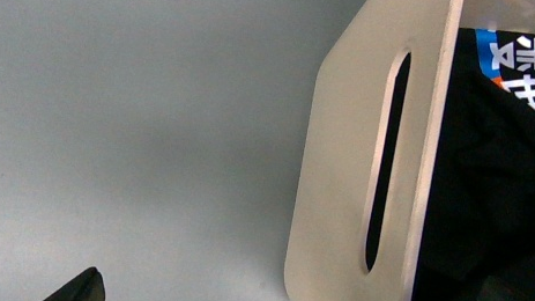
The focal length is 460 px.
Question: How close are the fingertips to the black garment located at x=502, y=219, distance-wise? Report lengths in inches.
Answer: Distance from the claw tips to the black garment located at x=502, y=219 is estimated at 10.4 inches.

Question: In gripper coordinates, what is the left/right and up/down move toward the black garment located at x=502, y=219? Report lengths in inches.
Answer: The alignment correction needed for the black garment located at x=502, y=219 in the tool frame is 6.4 inches to the right and 3.9 inches down.

